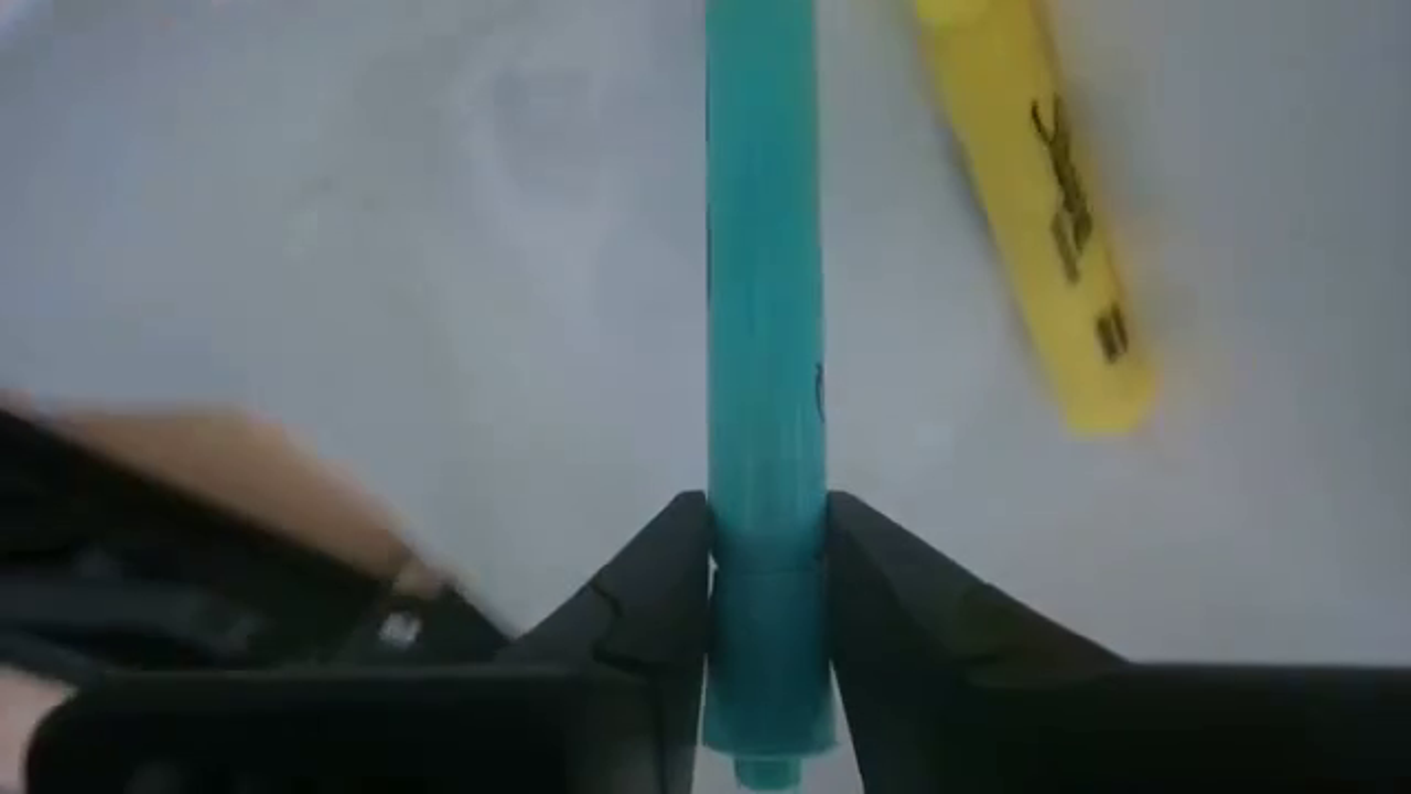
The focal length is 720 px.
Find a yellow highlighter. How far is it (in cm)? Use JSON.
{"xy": [986, 47], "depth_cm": 13.1}
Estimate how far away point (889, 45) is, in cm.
13.4
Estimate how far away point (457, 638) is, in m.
0.205
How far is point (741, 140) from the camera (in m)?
0.097
